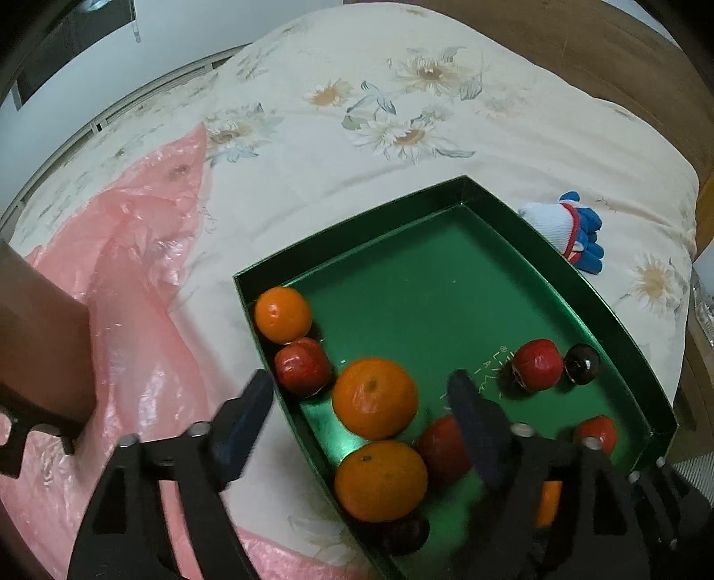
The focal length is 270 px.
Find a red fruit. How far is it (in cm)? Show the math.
Location: (302, 365)
Opposite edges: (288, 344), (317, 392)
Size in the image = sqrt((317 - 288)^2 + (392 - 344)^2) = 56 px
Actual size: about 3.2 cm
Depth = focal length * actual size / size in the image = 270 * 3.2 / 56 = 15.4 cm
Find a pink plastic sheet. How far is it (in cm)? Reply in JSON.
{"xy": [147, 250], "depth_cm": 19.5}
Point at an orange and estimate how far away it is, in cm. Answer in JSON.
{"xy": [374, 398], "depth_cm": 12.5}
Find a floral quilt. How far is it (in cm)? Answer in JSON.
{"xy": [402, 112], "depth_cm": 34.2}
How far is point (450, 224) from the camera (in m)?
0.230
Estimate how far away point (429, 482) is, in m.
0.126
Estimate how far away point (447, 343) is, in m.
0.172
